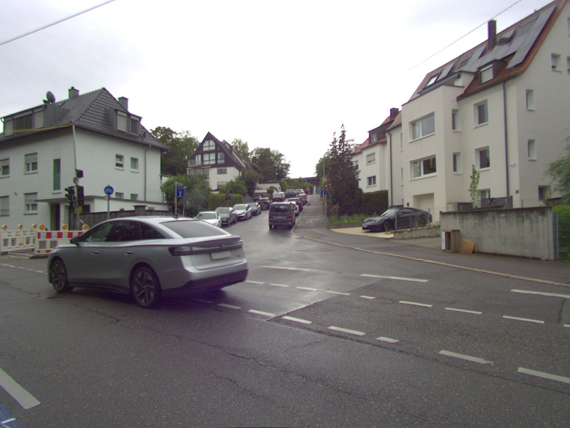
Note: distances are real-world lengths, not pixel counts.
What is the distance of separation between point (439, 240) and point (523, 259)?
5962mm

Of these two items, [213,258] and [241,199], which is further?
[241,199]

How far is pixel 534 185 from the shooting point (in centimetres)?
2256

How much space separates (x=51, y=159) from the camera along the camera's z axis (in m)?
24.5

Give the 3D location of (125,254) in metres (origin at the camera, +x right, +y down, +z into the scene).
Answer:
(-2.72, 0.67, 5.91)

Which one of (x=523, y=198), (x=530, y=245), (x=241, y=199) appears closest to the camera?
(x=530, y=245)

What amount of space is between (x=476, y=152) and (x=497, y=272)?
19148 mm

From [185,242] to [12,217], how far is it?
1142 inches

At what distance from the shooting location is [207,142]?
227 ft

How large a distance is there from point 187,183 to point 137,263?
2191 centimetres

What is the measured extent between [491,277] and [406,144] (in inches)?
904

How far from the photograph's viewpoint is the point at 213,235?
522 centimetres

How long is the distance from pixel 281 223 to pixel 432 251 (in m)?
14.7

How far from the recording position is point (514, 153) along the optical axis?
22.5m

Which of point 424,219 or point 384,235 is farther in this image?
point 424,219

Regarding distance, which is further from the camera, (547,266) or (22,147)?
(22,147)

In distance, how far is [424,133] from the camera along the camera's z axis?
30.0 m

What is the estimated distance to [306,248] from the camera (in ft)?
51.2

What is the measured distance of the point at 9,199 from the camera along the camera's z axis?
26767mm

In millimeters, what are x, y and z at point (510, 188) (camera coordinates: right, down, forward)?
(13763, -1486, 22751)

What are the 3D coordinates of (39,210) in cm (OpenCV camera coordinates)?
(-1801, -26, 2495)

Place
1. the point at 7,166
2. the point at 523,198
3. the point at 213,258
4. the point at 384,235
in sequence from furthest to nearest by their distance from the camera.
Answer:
the point at 7,166 → the point at 523,198 → the point at 384,235 → the point at 213,258

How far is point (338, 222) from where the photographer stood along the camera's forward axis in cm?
2737
